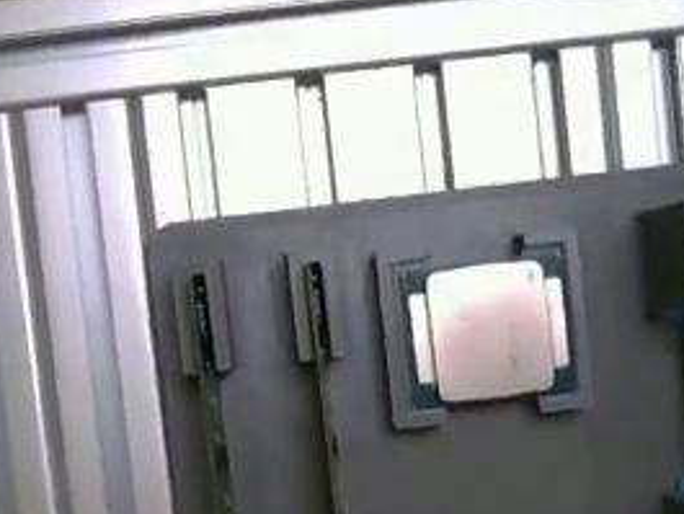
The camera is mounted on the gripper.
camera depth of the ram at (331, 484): 33.1 cm.
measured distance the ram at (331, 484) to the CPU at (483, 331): 7.0 cm.
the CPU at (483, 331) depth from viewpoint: 32.8 cm.
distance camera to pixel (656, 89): 36.3 cm.
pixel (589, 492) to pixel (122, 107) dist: 20.2 cm.
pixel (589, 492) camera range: 34.0 cm.
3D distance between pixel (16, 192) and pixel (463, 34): 15.8 cm.
